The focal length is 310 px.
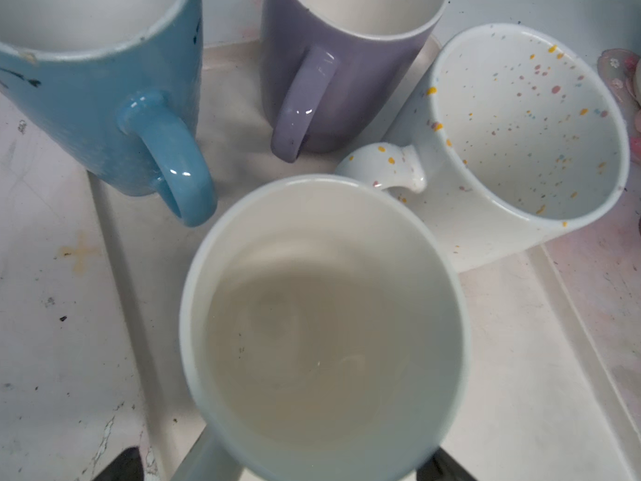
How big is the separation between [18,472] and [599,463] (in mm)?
335

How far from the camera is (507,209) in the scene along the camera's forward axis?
0.405 ft

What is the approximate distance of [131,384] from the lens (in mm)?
148

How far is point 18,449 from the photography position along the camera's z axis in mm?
126

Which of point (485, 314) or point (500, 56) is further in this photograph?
point (485, 314)

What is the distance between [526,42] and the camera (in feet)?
0.525

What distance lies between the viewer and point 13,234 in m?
0.154

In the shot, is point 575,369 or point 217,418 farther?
point 575,369

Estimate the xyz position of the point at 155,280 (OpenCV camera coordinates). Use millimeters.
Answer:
(-95, 21, 166)

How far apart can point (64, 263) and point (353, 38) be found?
0.181m

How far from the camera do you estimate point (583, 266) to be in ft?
0.856

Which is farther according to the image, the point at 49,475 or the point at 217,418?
the point at 49,475

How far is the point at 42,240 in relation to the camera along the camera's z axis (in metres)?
0.158

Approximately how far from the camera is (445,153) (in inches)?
4.97

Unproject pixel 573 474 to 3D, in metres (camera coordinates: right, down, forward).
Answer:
(0.156, 0.137, 0.204)

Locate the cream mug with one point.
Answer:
[322,336]

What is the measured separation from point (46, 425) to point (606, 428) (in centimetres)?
33.7

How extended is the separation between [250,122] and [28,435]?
0.681 ft
